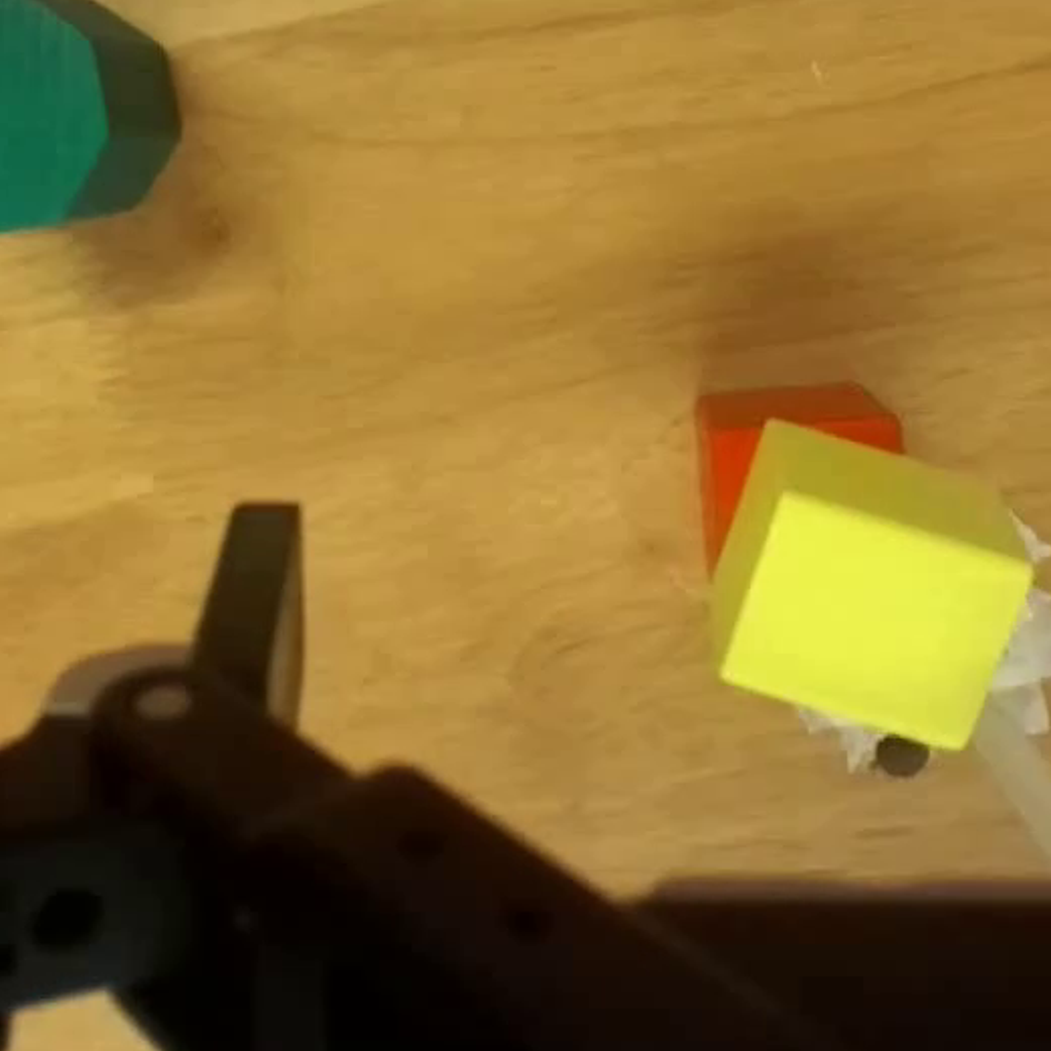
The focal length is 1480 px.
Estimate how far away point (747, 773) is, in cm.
26.4
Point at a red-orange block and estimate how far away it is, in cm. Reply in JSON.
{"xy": [828, 406], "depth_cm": 23.0}
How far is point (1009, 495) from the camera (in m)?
0.25
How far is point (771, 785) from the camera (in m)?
0.26
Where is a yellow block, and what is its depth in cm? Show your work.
Position in the image: (872, 567)
Endpoints: (831, 710), (909, 460)
Apparent size = √((909 - 831)² + (710 - 460)²) = 262 px
Physical size ≈ 3.5 cm
Depth = focal length × physical size / apparent size = 1480 × 3.5 / 262 = 19.8 cm
